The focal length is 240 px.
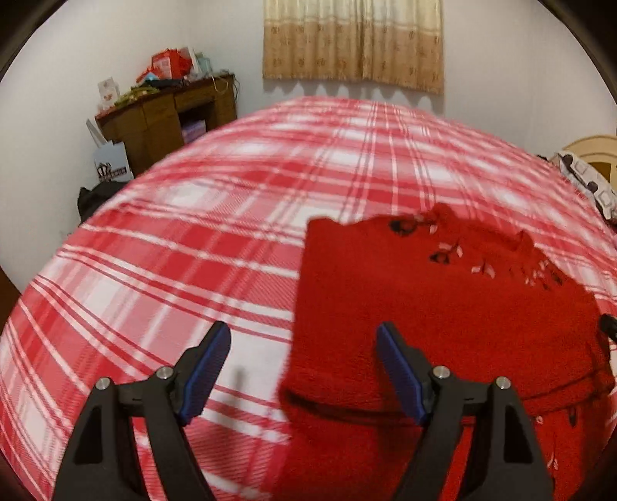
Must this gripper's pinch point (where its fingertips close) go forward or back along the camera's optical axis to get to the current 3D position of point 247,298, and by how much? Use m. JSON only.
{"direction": "forward", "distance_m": 0.044}

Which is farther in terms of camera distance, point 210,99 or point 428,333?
point 210,99

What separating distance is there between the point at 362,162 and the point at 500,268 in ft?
0.837

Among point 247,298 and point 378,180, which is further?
point 378,180

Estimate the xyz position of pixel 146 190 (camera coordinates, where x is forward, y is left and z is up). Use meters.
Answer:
(0.285, 0.231, 0.108)

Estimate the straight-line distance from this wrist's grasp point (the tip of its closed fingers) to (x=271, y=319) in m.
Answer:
0.039

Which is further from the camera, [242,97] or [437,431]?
[242,97]

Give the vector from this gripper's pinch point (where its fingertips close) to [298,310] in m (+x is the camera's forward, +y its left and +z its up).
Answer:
(0.028, 0.002, 0.003)

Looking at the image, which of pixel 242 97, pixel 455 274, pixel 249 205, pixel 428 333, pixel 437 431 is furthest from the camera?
pixel 242 97

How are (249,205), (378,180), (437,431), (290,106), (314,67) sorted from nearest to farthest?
(437,431) < (249,205) < (378,180) < (290,106) < (314,67)

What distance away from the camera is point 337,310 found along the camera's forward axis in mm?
145

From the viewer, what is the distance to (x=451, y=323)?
135 millimetres

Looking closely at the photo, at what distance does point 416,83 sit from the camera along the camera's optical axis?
1265 mm

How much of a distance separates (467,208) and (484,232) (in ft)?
0.176

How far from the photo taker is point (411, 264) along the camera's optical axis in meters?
0.187

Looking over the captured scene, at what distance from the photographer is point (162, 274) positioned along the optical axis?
186mm

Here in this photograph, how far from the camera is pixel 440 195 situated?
0.274 meters

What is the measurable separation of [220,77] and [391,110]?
1.562 metres

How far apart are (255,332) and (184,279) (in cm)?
8.2

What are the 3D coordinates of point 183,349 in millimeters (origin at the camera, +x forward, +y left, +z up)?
(142, 82, -61)

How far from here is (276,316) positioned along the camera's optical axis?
6.46 inches

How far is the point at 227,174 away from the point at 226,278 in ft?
0.607

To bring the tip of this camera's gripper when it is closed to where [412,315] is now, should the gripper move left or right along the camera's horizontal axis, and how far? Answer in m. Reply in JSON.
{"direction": "right", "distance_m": 0.074}

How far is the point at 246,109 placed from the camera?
1.849 metres

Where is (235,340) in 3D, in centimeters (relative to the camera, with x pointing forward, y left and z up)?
(15.0, 4.5, -5.3)

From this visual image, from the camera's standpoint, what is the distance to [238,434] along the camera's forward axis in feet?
0.346

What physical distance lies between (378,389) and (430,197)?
258 millimetres
